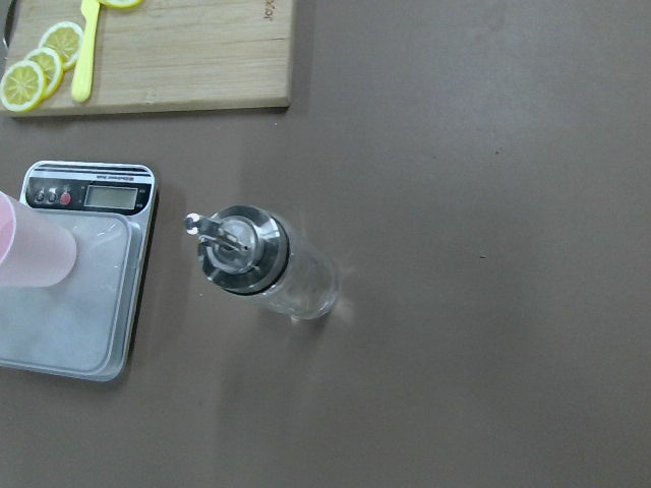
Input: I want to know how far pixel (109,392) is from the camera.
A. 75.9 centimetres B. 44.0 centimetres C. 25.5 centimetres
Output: B
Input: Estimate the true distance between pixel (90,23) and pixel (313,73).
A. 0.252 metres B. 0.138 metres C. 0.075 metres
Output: A
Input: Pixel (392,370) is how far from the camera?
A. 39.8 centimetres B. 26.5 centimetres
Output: A
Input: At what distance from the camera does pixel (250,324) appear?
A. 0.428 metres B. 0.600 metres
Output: A
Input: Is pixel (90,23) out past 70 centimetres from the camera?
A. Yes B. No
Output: B
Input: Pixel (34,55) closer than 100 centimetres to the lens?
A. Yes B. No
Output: A
